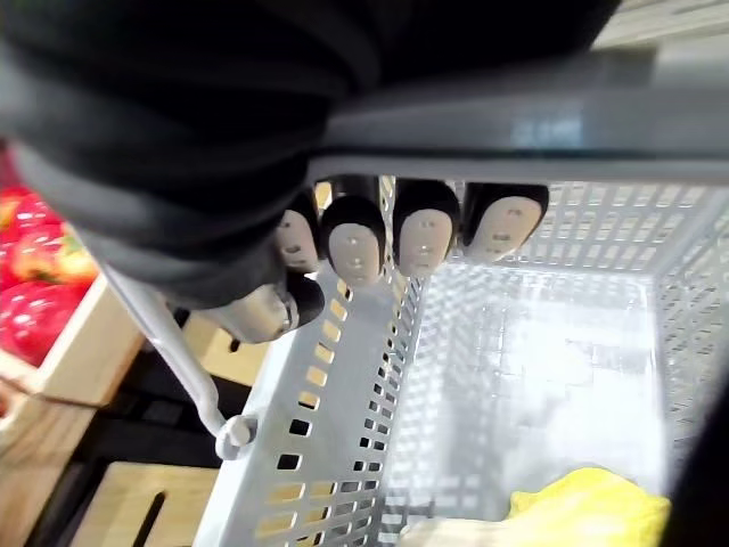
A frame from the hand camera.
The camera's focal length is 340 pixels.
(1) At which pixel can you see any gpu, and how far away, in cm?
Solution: Not in view
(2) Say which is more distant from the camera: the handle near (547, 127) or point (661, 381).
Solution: point (661, 381)
